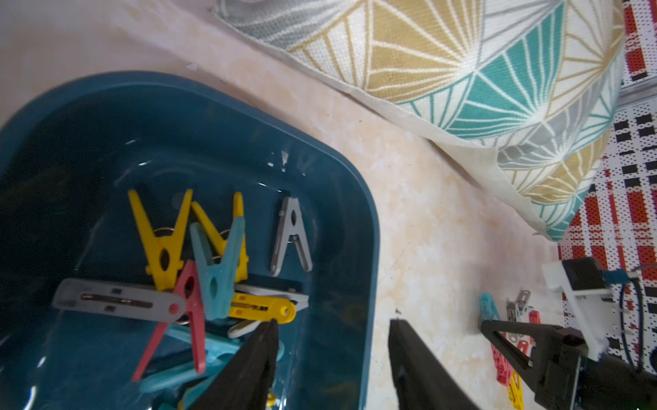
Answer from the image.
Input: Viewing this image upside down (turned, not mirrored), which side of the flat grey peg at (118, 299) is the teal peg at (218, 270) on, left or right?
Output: left
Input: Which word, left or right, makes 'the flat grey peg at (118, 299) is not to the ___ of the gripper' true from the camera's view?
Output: right
